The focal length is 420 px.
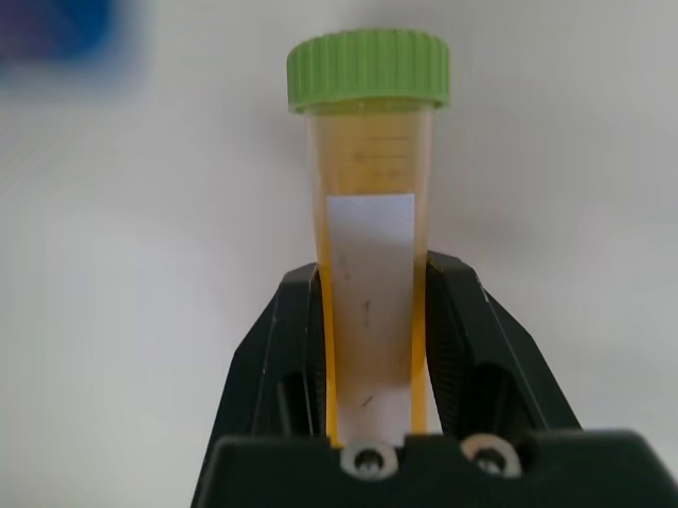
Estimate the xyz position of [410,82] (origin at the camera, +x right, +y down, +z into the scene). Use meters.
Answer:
(0.014, -0.031, 0.075)

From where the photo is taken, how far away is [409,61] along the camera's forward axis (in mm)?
74

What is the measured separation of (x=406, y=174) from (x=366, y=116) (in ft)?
0.044

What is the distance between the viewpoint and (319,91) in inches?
3.00

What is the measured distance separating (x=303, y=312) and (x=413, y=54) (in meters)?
0.050

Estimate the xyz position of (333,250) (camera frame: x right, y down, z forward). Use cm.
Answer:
(0.0, -0.1, 8.5)

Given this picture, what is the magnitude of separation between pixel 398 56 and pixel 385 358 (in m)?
0.060

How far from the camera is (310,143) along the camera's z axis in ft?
0.281

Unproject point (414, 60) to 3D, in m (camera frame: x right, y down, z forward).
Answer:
(0.015, -0.035, 0.075)

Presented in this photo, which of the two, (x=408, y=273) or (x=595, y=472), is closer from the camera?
(x=595, y=472)

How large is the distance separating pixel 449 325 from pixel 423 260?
0.019m

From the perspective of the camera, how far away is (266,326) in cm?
7.4

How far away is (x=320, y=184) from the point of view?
0.085 metres

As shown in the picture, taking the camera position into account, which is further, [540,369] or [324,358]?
[324,358]

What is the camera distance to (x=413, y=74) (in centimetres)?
7.5

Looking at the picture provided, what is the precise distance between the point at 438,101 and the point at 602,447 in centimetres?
6.3

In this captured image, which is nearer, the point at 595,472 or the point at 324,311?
the point at 595,472

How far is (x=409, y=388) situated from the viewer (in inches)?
3.69

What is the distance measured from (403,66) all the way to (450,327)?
0.155 ft

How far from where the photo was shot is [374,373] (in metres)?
0.090

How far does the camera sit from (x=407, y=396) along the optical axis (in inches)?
3.70
